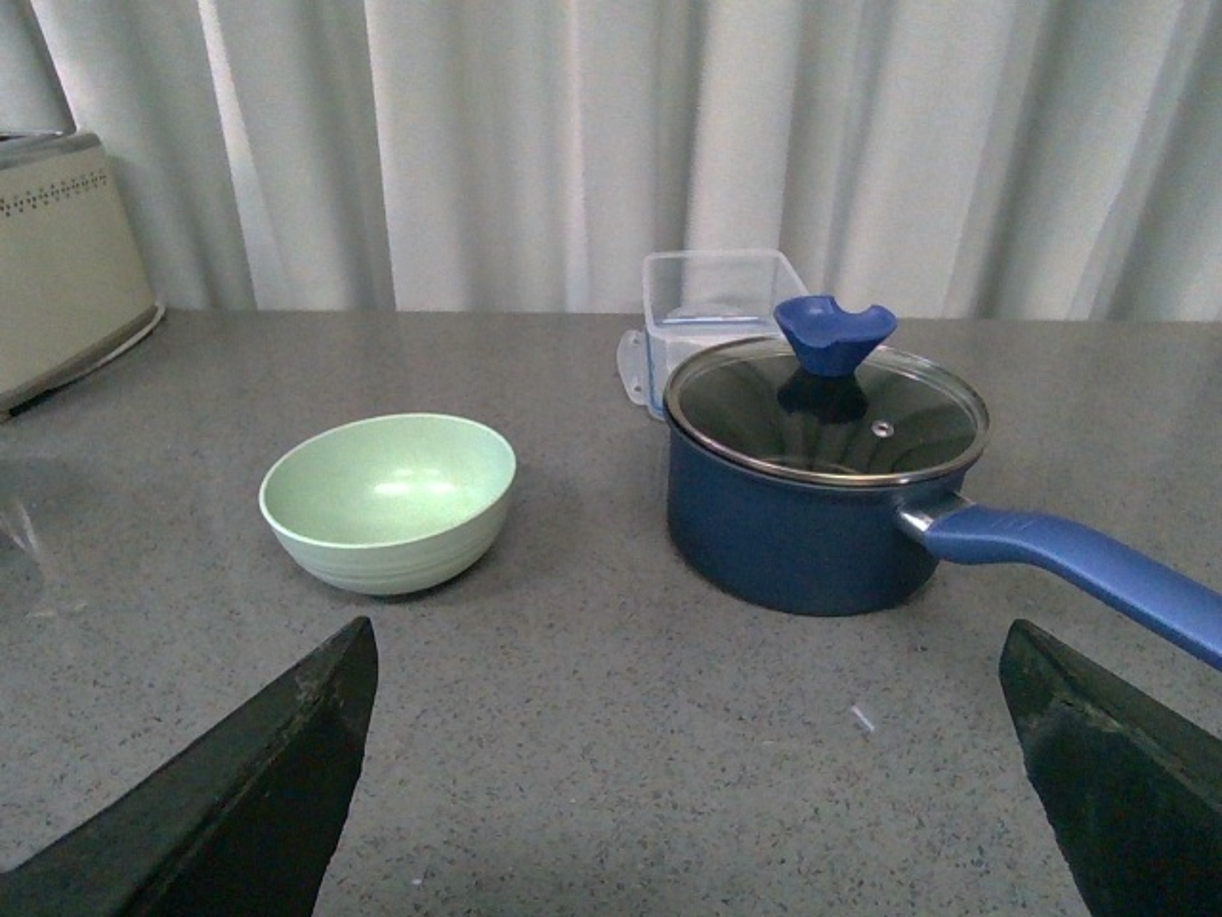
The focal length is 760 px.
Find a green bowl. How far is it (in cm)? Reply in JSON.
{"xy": [388, 503], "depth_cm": 46.3}
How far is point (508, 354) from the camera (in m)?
0.693
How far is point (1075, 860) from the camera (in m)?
0.086
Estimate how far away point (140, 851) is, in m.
0.062
